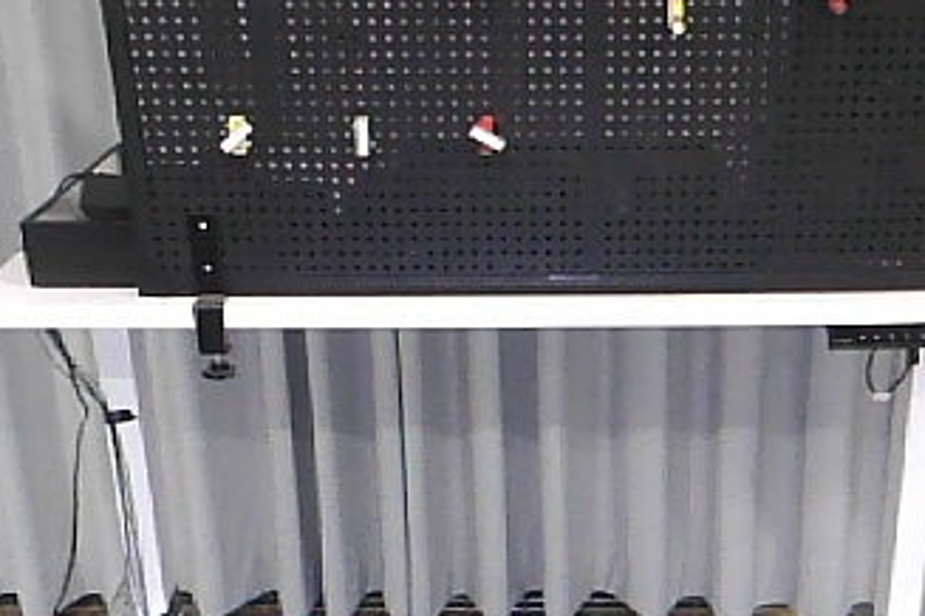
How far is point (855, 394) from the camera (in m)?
2.27
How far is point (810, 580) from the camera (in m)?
2.38
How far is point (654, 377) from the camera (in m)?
2.24
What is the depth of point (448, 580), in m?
2.48
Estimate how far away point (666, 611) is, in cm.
245.0
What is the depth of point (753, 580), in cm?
240.9
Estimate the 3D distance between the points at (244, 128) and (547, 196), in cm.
31.5
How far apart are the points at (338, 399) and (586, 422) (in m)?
0.41
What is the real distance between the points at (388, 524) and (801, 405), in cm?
72.2
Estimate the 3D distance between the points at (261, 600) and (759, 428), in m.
0.94
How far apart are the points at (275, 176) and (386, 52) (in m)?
0.17
